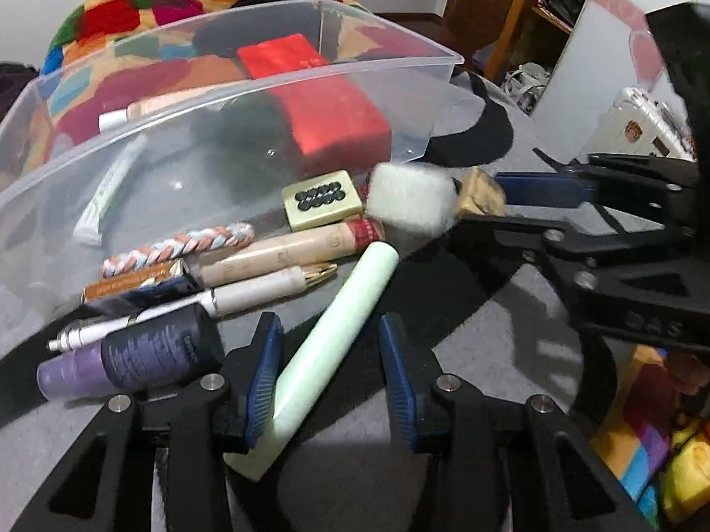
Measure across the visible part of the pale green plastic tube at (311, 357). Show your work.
Actual size ≈ 1.5 cm
Endpoints: (299, 349), (334, 373)
Size in the image = √((334 - 299)² + (373 - 349)²) = 42 px
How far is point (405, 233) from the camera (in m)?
0.140
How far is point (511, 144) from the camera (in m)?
0.225
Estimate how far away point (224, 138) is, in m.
0.116
